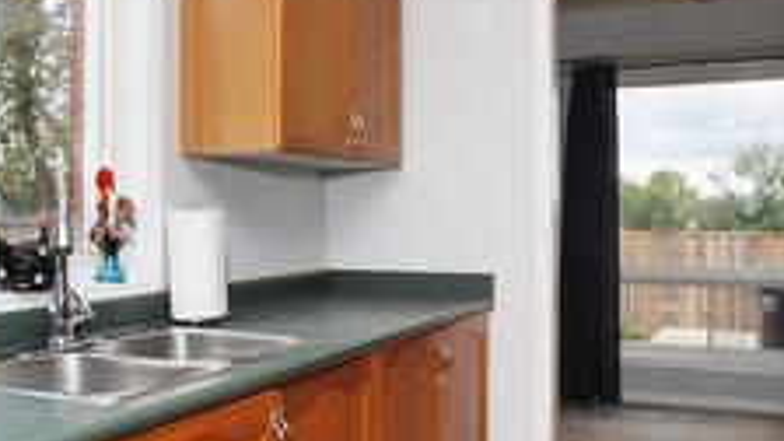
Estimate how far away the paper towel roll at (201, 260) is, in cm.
229.5
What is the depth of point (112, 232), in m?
2.283
